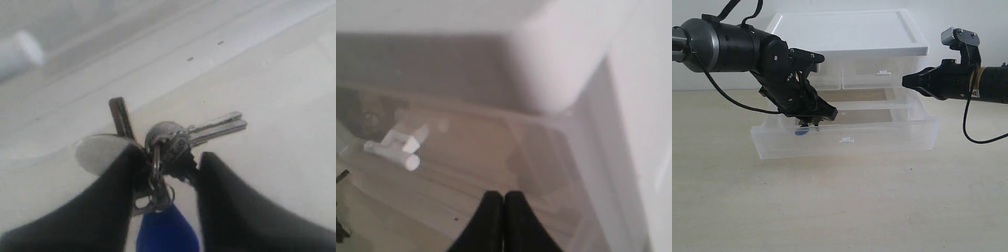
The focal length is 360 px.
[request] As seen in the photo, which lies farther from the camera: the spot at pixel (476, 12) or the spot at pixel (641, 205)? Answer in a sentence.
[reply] Of the spot at pixel (476, 12) and the spot at pixel (641, 205), the more distant from the viewpoint is the spot at pixel (641, 205).
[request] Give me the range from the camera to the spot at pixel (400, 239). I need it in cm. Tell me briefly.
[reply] The spot at pixel (400, 239) sits 34.9cm from the camera.
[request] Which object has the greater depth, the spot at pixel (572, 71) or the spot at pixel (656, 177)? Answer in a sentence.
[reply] Comparing the spot at pixel (656, 177) and the spot at pixel (572, 71), the more distant object is the spot at pixel (656, 177).
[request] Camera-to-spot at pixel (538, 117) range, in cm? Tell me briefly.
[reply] The depth of the spot at pixel (538, 117) is 7.2cm.
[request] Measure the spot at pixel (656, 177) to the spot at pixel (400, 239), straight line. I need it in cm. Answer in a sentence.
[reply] The actual distance between the spot at pixel (656, 177) and the spot at pixel (400, 239) is close to 28.5cm.
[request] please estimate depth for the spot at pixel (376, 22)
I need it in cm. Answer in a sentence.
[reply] Seen from the camera, the spot at pixel (376, 22) lies at a depth of 8.9cm.
